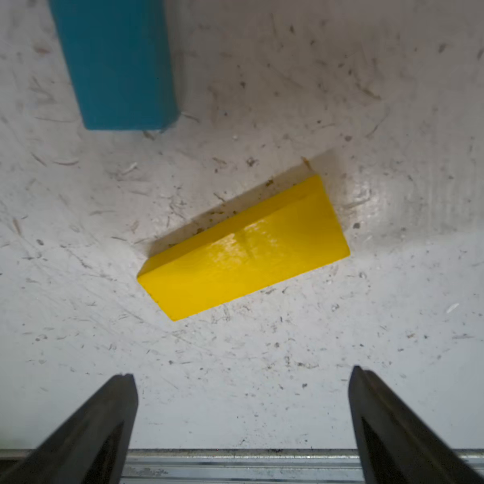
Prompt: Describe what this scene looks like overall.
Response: The camera looks down at a pale, scuffed surface dotted with marks and scratches. Two brightly coloured blocks lie on it, one of them cut off by the top edge of the photo. Two dark gripper fingers show in the lower corners, and a metal strip runs along the bottom.

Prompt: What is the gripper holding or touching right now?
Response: The gripper doesn't appear to be holding or touching anything.

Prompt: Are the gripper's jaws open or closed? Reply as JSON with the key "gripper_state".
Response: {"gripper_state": "open"}

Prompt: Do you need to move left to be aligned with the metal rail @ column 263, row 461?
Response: no

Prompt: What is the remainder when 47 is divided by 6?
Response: The remainder is 5.

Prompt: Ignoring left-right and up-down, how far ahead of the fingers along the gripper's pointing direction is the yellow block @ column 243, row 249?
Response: 34 millimetres from the fingertips.

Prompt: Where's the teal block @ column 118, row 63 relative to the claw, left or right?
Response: Left, that's it.

